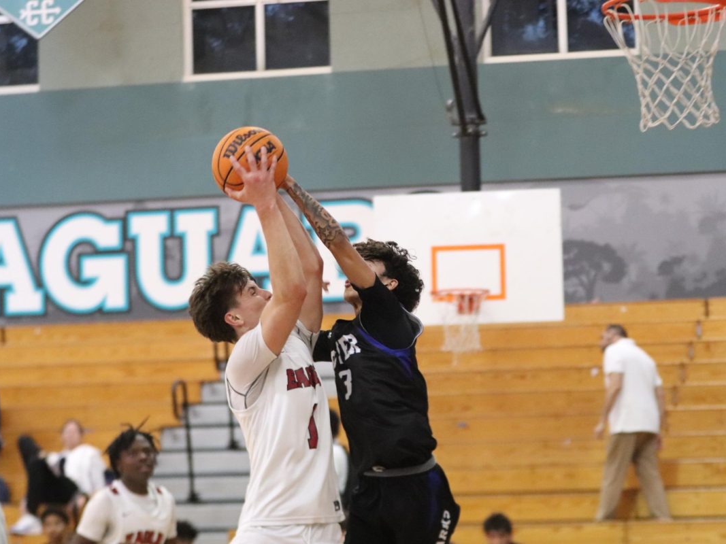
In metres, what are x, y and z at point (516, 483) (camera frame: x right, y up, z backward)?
(1.33, -1.84, -16.88)

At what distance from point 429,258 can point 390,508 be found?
23.1ft

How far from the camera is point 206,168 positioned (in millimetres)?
22235

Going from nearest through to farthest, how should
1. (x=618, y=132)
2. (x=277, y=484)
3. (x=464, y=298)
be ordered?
(x=277, y=484) < (x=464, y=298) < (x=618, y=132)

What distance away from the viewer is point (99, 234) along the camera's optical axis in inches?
896

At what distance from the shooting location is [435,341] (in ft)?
67.6

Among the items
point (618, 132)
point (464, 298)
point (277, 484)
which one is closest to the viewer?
point (277, 484)

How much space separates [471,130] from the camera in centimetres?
1471

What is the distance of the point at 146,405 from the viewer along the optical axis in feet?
64.4

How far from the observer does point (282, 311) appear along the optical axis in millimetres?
6544

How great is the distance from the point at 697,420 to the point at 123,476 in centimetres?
831

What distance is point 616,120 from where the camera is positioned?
21172mm

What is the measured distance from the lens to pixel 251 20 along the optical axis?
74.0 ft

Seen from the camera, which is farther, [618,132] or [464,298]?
[618,132]

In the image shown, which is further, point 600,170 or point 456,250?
point 600,170

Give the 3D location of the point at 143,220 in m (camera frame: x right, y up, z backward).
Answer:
(-2.56, 0.60, -22.63)

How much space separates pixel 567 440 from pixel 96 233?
7.40 m

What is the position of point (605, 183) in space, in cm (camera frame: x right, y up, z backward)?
(266, 97, -2130)

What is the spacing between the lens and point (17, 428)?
20.0m

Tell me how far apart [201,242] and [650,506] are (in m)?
8.27

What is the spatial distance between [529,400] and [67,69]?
7.54 m

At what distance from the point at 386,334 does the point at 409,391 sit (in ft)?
0.76

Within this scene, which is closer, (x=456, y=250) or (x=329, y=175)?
(x=456, y=250)
